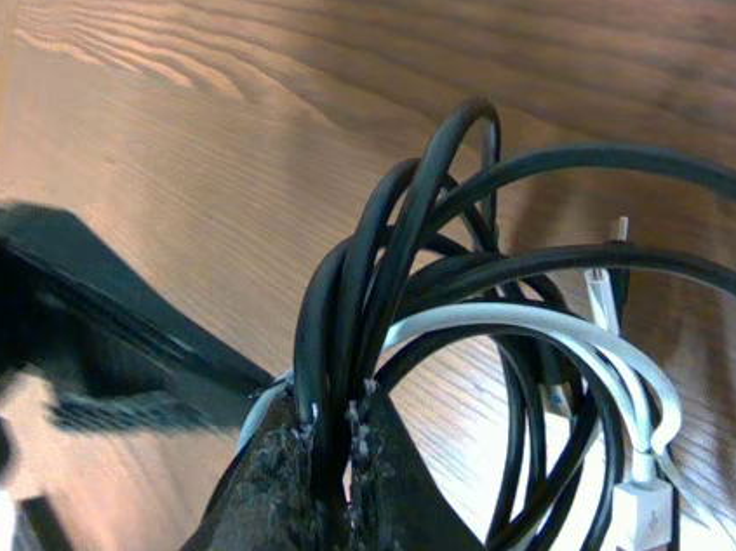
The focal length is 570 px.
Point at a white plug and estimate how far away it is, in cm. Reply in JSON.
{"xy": [642, 499], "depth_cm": 14.1}
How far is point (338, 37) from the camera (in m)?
0.279
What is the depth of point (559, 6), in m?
0.200
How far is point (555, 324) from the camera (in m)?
0.128
